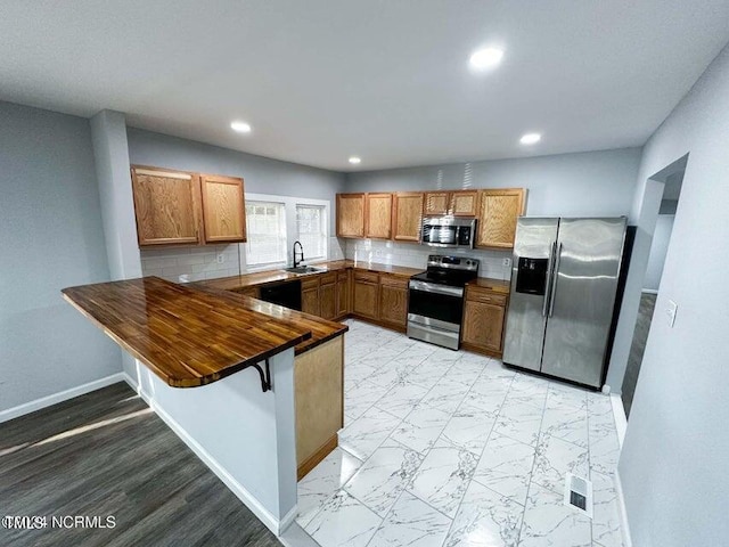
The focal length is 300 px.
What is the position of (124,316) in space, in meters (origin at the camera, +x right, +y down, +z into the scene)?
(-1.28, 0.23, 1.57)

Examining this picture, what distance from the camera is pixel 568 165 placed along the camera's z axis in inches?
135

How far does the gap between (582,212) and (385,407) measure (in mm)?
3110

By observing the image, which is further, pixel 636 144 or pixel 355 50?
pixel 636 144

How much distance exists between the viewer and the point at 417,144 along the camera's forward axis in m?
3.20

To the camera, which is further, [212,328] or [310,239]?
[310,239]

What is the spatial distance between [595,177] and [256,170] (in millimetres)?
4069

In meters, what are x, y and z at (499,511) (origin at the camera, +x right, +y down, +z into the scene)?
(0.80, 1.41, 1.76)

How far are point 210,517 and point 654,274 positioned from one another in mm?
9252

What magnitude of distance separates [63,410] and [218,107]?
9.48 feet

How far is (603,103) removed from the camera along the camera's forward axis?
1.95 meters

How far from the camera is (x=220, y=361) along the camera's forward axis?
3.55 feet

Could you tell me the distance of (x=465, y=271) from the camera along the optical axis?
4234mm

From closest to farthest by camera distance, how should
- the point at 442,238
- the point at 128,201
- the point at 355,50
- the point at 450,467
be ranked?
the point at 355,50, the point at 450,467, the point at 128,201, the point at 442,238

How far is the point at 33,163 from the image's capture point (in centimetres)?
235

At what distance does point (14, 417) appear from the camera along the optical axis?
2.44 meters

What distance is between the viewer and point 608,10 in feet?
3.62

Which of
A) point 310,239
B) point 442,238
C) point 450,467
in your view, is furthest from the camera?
point 310,239

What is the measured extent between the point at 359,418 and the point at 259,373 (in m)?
1.45

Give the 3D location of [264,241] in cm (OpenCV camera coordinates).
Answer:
(-143, -47, 424)

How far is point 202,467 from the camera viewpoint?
2014 millimetres

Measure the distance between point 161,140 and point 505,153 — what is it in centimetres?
377

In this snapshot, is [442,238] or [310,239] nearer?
[442,238]
